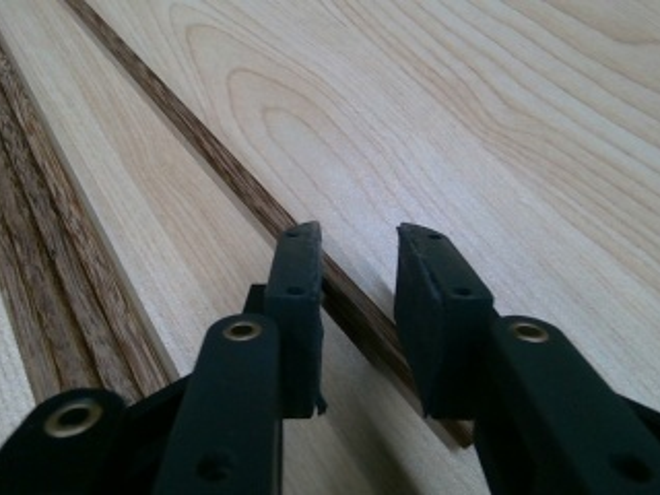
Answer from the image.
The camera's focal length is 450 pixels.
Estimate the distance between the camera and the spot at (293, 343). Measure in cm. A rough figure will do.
Somewhere near 7 centimetres.

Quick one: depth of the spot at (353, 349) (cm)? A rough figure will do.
The camera is 11 centimetres from the spot at (353, 349).

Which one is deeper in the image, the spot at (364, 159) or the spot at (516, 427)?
Farther: the spot at (364, 159)

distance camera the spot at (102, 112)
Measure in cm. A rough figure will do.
Roughly 14 centimetres from the viewpoint.

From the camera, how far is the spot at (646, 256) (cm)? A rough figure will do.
12 centimetres or so.

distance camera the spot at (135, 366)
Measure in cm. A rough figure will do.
10 centimetres.

